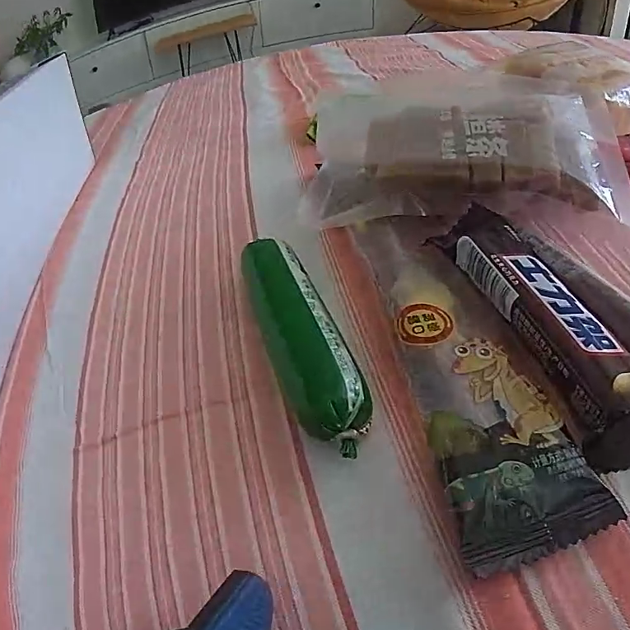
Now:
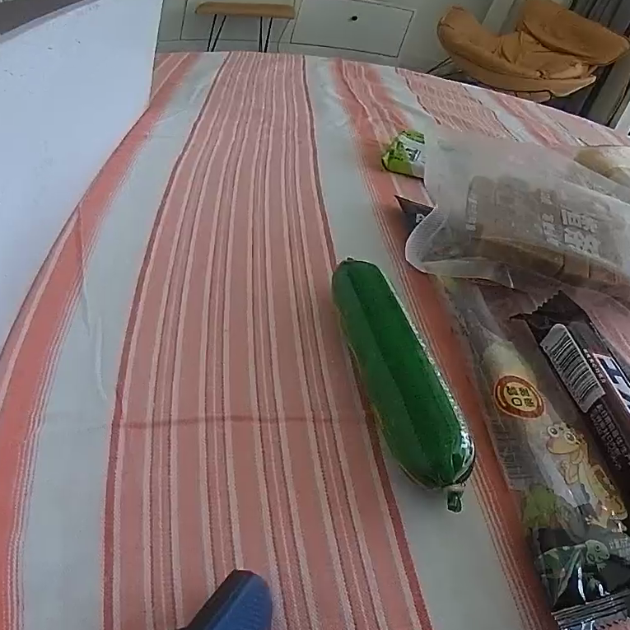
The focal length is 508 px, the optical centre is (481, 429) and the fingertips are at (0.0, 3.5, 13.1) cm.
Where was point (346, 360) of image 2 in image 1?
[258, 335]
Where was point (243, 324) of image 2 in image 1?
[174, 328]
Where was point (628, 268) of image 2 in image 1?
[546, 158]
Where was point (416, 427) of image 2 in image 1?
[304, 382]
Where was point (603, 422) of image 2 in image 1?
[523, 326]
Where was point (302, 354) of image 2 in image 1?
[224, 341]
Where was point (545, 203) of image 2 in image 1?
[445, 120]
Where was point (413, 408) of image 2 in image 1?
[300, 363]
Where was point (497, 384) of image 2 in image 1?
[400, 316]
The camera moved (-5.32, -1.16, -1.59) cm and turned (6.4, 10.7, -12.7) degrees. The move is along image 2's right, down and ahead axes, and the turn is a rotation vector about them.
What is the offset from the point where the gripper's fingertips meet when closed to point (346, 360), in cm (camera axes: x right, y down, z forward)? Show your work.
In image 1: (258, 335)
Lens distortion: significant, but it mostly cancels in the depth
With the camera's turn undone = (258, 335) rotated by (-6.4, -10.7, 12.7) degrees = (164, 325)
Parallax in x = 164 - 346 = -182 px
Pixels from centre = 164 - 481 = -317 px
Depth = (focal length * move right - pixels from centre * move ahead) / parallax = (508 * (-5.32) - (-317) * (-1.59)) / (-182) = (-2702.56 - 504.03) / (-182) = -3206.59 / (-182) = 17.6 cm
Right of the camera: about -4.8 cm
Down from the camera: about -2.5 cm
From the fingertips = (right, down, depth) - fingertips = (-4.8, -2.5, 17.6) - (0.0, 3.5, 13.1) = (-4.8, -6.0, 4.5) cm
Between the fingers? no
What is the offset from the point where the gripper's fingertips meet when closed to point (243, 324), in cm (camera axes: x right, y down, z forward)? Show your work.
In image 1: (174, 328)
Lens distortion: too large to triangulate
Depth: about 16.3 cm
Right of the camera: about -8.4 cm
Down from the camera: about -3.7 cm
From the fingertips = (right, down, depth) - fingertips = (-8.4, -3.7, 16.3) - (0.0, 3.5, 13.1) = (-8.4, -7.2, 3.2) cm
Between the fingers? no
